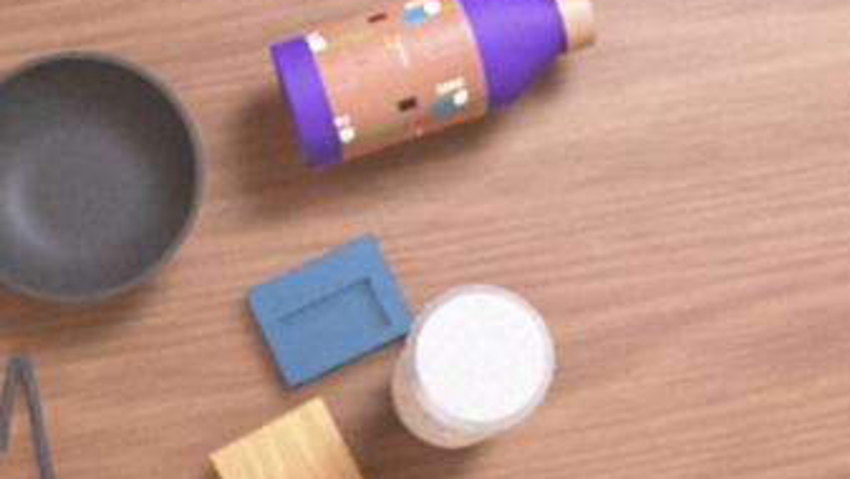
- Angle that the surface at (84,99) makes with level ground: 40°
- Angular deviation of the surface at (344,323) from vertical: 90°
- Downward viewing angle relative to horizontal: 79°
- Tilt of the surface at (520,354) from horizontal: 0°
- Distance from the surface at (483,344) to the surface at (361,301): 0.14 m
